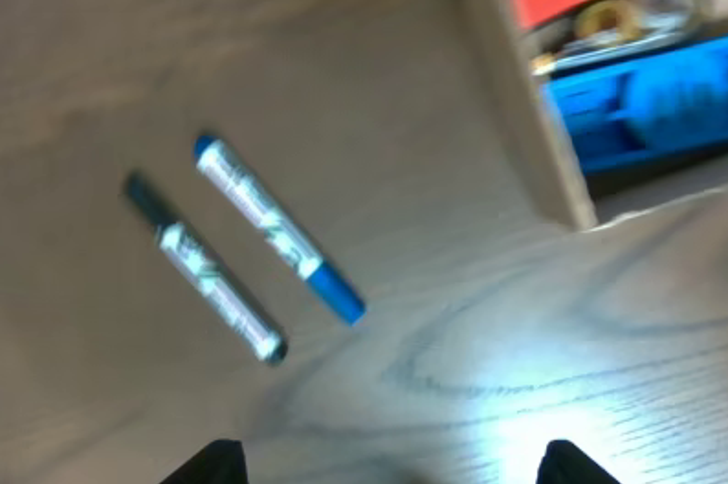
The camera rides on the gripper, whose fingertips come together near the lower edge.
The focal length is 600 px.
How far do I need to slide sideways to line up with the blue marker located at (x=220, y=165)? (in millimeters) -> Just about 94 millimeters to the left.
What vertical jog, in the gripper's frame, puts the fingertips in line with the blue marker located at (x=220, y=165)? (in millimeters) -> Go 28 millimeters down.
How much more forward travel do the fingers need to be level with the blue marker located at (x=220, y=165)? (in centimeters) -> 25.9 centimeters more.
